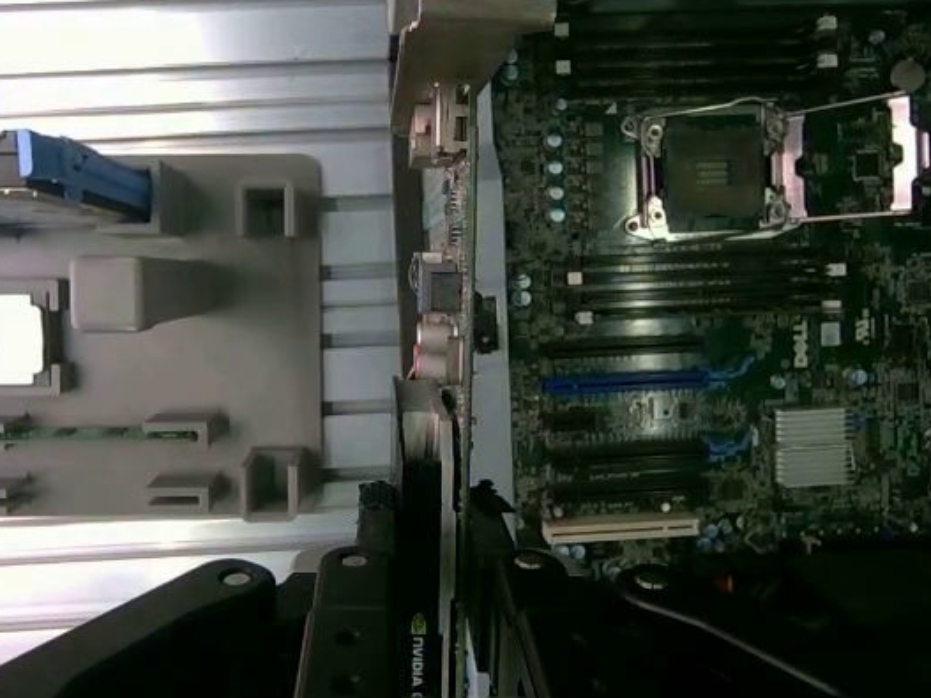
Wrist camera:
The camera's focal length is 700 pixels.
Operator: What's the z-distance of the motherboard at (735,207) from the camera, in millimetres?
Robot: Approx. 393 mm
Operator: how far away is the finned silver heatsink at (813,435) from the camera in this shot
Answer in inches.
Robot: Approx. 15.5 in
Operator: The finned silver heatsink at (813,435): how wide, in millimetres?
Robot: Approx. 43 mm
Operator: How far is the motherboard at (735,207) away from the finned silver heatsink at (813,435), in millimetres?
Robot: Approx. 138 mm
